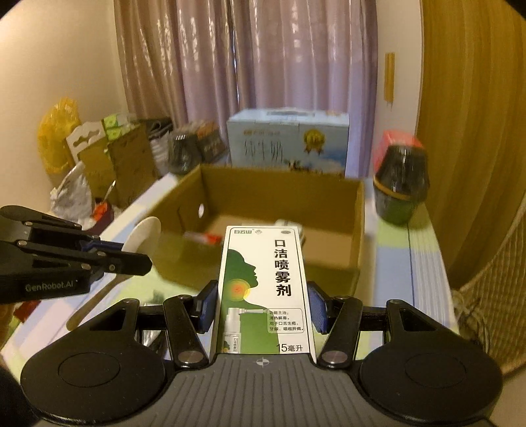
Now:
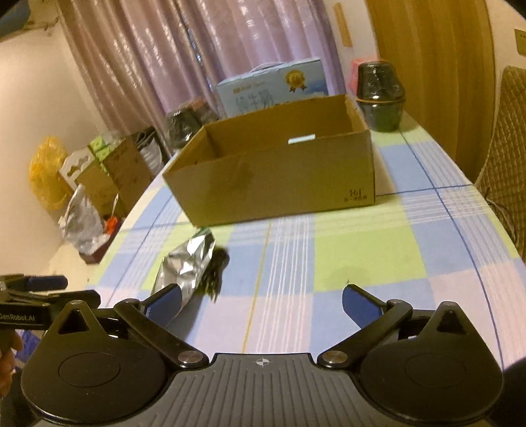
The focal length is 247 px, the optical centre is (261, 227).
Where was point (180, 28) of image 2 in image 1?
[225, 27]
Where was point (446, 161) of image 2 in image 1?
[441, 285]
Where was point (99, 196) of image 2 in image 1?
[96, 178]
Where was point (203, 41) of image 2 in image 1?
[245, 48]
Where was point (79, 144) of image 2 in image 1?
[97, 112]
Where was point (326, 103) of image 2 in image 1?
[337, 186]
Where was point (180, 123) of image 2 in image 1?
[180, 150]
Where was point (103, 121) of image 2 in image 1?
[125, 97]
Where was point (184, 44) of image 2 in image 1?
[224, 45]
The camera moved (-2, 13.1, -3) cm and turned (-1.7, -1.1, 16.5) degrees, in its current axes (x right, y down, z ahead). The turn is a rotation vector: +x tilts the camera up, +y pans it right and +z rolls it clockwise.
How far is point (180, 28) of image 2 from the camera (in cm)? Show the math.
Match in image 1: (225, 27)
Lens distortion: too large to triangulate
Depth by eye: about 106.8 cm
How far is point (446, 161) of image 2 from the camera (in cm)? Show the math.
Match in image 1: (441, 285)
Lens distortion: too large to triangulate
Depth by eye: about 38.3 cm
